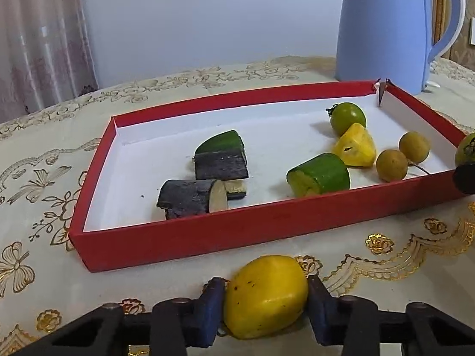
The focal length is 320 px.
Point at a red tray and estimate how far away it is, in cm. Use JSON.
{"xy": [225, 230], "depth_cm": 18.1}
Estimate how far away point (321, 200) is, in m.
0.184
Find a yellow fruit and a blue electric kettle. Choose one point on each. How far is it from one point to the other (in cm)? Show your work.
Yellow fruit: at (265, 296), depth ≈ 13.2 cm
Blue electric kettle: at (385, 17), depth ≈ 37.7 cm
Gap across the image ≈ 35.8 cm
Depth gap = 37.7 - 13.2 = 24.5 cm
Distance = sqrt(gap across the image^2 + depth gap^2) = sqrt(35.8^2 + 24.5^2) = 43.4 cm
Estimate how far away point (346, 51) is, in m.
0.443
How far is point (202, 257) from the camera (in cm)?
19.2
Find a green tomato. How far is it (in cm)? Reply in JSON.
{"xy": [347, 118], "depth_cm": 28.9}
